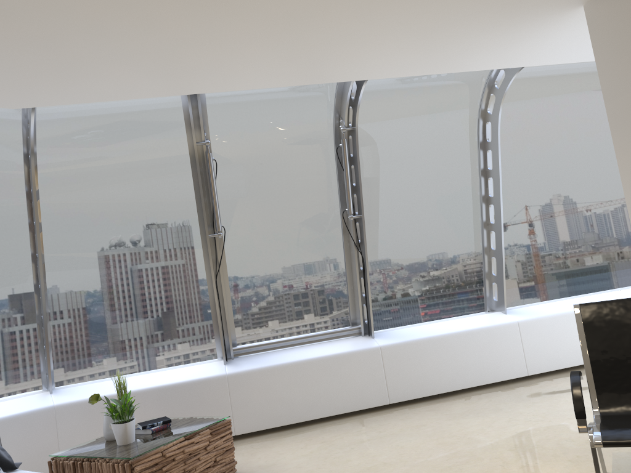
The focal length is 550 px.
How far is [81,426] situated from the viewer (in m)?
4.92

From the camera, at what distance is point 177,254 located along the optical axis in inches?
215

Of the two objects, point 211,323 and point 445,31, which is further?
point 211,323

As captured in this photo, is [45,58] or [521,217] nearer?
[45,58]

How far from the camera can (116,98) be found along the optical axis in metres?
4.04

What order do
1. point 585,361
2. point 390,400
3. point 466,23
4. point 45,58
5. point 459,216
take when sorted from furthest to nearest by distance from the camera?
1. point 459,216
2. point 390,400
3. point 466,23
4. point 45,58
5. point 585,361

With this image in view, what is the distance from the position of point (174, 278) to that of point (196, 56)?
2562 millimetres

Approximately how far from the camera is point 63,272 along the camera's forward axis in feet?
17.2

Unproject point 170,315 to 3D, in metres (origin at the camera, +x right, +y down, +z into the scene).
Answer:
(-1.46, 0.80, 5.53)

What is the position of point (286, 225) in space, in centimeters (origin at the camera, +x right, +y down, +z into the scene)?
(-30, -11, 565)

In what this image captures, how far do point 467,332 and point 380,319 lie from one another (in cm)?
93

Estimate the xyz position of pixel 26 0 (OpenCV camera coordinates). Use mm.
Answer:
(-1428, -1163, 2697)

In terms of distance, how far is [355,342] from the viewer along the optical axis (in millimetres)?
5651

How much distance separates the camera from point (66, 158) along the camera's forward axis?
5.07 metres

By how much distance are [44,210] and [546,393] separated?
500cm

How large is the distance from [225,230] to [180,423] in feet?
6.49

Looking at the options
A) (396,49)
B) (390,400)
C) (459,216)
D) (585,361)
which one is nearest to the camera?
(585,361)

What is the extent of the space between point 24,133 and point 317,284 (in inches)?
122

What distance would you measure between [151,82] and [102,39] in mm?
690

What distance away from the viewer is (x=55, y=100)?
12.8 feet

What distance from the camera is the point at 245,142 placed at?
17.7 ft

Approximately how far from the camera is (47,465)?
15.7 feet

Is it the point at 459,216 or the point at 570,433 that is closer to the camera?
the point at 570,433
